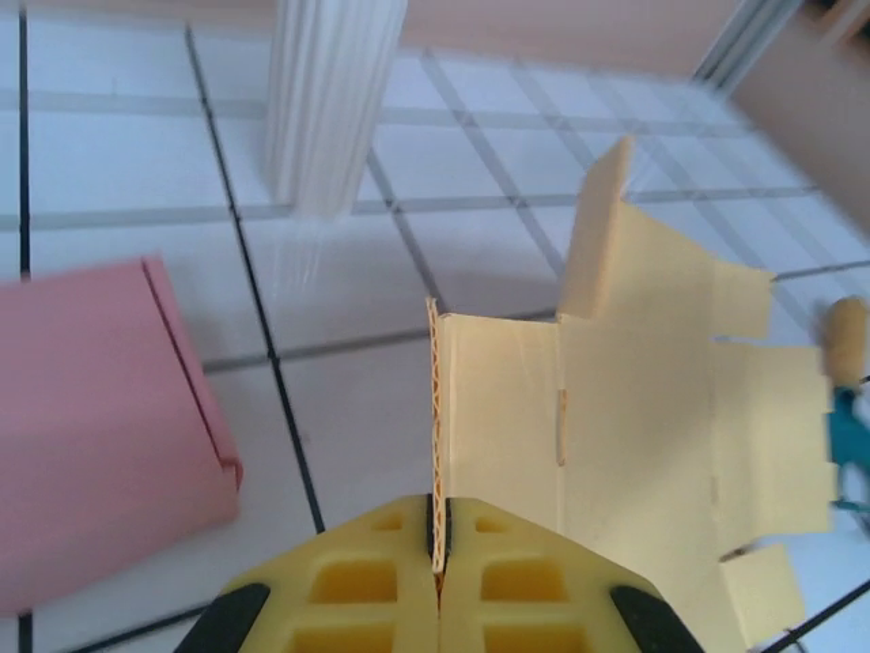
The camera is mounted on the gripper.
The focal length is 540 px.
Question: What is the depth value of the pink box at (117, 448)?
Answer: Close to 0.176 metres.

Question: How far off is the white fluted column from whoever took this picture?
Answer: The white fluted column sits about 0.245 metres away.

